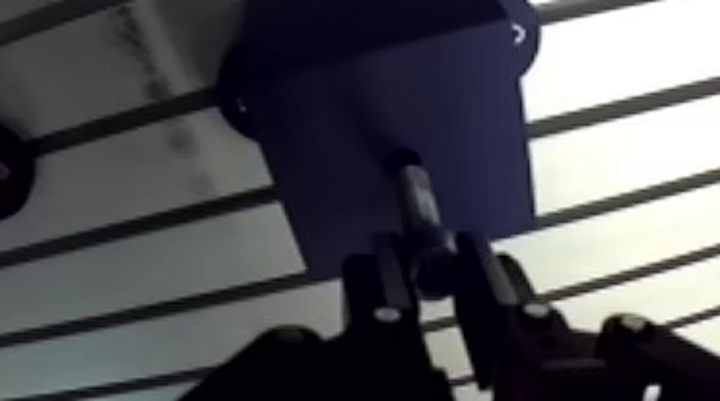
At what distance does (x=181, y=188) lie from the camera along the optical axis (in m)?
0.295

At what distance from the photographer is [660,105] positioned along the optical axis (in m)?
0.295

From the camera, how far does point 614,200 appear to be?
0.328 meters

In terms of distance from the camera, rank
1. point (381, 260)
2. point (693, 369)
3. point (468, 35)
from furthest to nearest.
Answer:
point (468, 35), point (381, 260), point (693, 369)

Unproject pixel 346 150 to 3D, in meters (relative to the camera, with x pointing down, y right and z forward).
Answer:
(-0.014, -0.004, 0.207)

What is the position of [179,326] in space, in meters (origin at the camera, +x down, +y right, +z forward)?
(0.061, -0.086, 0.347)

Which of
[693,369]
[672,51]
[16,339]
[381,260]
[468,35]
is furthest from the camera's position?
[16,339]

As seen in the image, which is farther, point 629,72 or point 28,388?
point 28,388

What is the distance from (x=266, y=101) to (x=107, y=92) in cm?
9.9

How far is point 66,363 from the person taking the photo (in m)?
0.357

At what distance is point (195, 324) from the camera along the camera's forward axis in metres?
0.346

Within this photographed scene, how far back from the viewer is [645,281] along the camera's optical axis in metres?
0.357

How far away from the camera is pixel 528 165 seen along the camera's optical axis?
217 mm

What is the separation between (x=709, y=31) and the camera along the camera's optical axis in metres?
0.272

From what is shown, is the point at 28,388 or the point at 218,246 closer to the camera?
the point at 218,246

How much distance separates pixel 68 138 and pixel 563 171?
205 millimetres

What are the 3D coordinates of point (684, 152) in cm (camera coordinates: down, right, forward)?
(-2.1, 14.4, 30.8)

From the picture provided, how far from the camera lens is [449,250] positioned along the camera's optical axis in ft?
0.576

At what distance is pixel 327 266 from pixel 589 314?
18.9 cm

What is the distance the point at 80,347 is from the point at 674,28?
311 mm

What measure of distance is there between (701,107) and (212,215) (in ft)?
0.703

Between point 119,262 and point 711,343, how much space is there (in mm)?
329

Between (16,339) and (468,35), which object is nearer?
(468,35)
